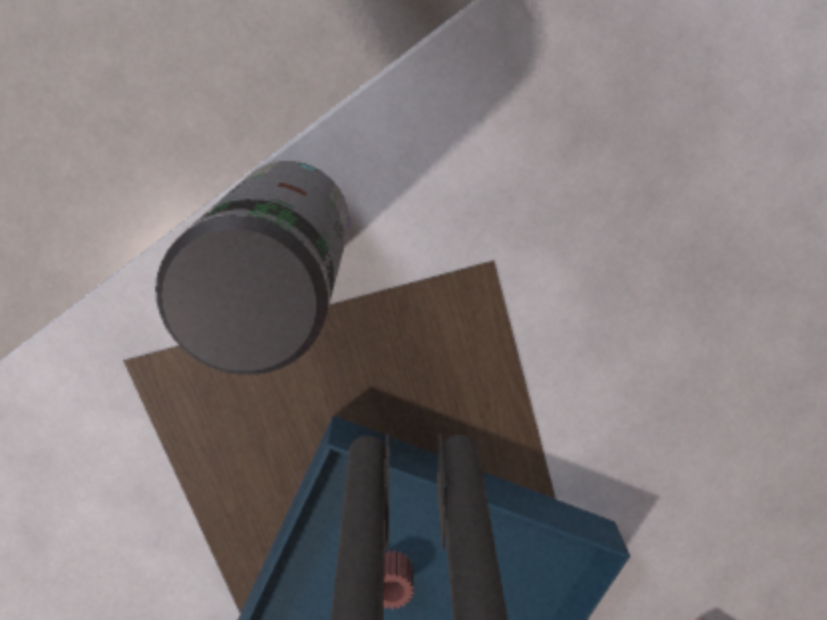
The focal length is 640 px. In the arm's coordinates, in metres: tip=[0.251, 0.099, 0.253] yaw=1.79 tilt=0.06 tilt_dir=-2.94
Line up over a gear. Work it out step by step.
Gear: at (402, 575)
Where the gripper would land: (404, 200)
Gap right in the image: about -0.002 m
Gap up in the image: about -0.240 m
Image right, in the arm's axes = (cos(yaw), sin(yaw)) = (cos(1.79), sin(1.79)) = (-0.217, 0.976)
Image up, in the arm's axes = (-sin(yaw), cos(yaw)) = (-0.976, -0.217)
Move = gap right * image right + gap up * image up = -0.002 * (-0.217, 0.976) + (-0.240) * (-0.976, -0.217) = (0.235, 0.050) m
Goal = tip + move = (0.251, 0.099) + (0.235, 0.050) = (0.486, 0.149) m
Distance to move = sqrt(0.235^2 + 0.050^2) = 0.240 m
Lined up before moving (within 0.02 m)? 0.240 >= 0.02, so no
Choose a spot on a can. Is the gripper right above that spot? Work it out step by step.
Can: at (257, 271)
Where the gripper would land: (404, 200)
Gap right in the image: about -0.056 m
Gap up in the image: about 0.003 m
Image right, in the arm's axes = (cos(yaw), sin(yaw)) = (cos(1.79), sin(1.79)) = (-0.217, 0.976)
Image up, in the arm's axes = (-sin(yaw), cos(yaw)) = (-0.976, -0.217)
Move = gap right * image right + gap up * image up = -0.056 * (-0.217, 0.976) + 0.003 * (-0.976, -0.217) = (0.009, -0.055) m
Goal = tip + move = (0.251, 0.099) + (0.009, -0.055) = (0.260, 0.044) m
Distance to move = sqrt(0.009^2 + (-0.055)^2) = 0.056 m
Lined up (within 0.02 m)? 0.056 >= 0.02, so no
